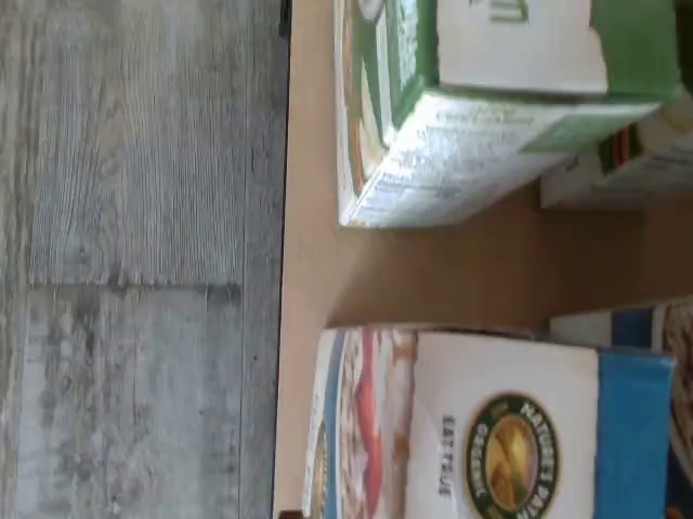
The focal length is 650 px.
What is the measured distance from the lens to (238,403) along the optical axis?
16.38 inches

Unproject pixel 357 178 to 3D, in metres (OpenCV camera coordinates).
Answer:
(0.001, -0.037, 0.263)

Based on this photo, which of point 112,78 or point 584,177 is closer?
point 584,177

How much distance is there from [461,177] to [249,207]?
22.6cm

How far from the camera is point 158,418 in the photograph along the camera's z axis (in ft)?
1.349

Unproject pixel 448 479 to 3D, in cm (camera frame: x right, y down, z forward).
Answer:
(2.0, 4.5, 14.0)

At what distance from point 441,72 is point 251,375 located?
30.2 cm

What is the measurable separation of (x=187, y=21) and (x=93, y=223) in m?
0.150

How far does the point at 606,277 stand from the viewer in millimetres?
363

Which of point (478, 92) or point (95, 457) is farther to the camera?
point (95, 457)

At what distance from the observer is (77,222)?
42.0 cm

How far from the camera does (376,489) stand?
166 millimetres

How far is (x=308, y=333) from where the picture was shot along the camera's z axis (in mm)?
347

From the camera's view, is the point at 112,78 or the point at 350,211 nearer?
the point at 350,211

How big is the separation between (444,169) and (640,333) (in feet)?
0.355

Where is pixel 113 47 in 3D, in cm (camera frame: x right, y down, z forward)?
(-16.1, -14.9, 43.6)

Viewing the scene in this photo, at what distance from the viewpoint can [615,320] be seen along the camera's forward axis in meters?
0.278

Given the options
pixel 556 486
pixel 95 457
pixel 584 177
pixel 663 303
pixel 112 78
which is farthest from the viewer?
pixel 112 78

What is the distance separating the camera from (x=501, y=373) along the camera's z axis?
0.478 ft

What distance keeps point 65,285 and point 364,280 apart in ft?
0.651

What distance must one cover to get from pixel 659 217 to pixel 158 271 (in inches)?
11.98

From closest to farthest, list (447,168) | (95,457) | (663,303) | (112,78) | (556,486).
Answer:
1. (556,486)
2. (447,168)
3. (663,303)
4. (95,457)
5. (112,78)

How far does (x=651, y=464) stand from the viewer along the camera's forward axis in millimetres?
148
